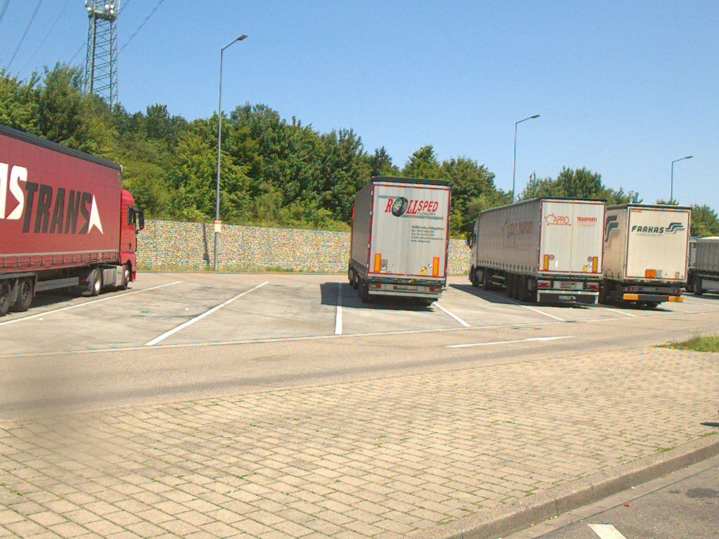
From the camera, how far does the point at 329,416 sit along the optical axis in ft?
25.5

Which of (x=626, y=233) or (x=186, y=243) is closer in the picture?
(x=626, y=233)

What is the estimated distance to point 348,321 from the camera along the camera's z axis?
72.0ft

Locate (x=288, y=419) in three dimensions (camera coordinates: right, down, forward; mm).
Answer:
(-640, 1283, 7560)

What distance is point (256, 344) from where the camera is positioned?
16161 millimetres

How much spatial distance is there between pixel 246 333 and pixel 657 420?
37.0ft

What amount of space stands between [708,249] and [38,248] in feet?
134

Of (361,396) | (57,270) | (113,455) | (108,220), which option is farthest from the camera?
(108,220)

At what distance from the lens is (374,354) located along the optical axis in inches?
568

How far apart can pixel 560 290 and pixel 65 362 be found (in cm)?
2309

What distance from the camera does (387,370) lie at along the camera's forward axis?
39.4ft

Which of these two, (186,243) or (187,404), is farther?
(186,243)

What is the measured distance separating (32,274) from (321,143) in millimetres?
41064

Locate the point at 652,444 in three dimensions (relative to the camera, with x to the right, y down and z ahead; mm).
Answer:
(2472, 1412, 7128)

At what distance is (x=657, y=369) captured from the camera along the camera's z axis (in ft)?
39.5

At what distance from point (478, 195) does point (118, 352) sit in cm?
6015

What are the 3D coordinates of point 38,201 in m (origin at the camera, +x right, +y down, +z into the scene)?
(-7.82, -1.57, 20.48)

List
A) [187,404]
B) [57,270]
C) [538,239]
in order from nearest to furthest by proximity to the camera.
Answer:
1. [187,404]
2. [57,270]
3. [538,239]

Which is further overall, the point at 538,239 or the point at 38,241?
the point at 538,239

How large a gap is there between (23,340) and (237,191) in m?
38.2

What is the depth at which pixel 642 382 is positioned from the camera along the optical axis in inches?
417

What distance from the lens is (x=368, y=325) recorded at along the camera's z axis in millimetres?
21147

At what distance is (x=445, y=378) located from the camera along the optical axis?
10.4 metres
